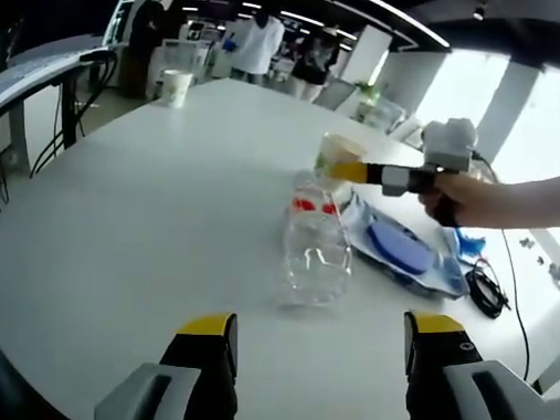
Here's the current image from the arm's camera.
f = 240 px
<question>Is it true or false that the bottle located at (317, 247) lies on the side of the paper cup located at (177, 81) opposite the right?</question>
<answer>False.</answer>
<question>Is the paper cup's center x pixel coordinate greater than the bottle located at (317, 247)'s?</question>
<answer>No.</answer>
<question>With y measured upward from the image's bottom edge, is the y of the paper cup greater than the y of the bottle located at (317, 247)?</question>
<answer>Yes.</answer>
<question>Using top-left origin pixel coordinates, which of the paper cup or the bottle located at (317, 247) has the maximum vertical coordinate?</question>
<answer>The bottle.</answer>
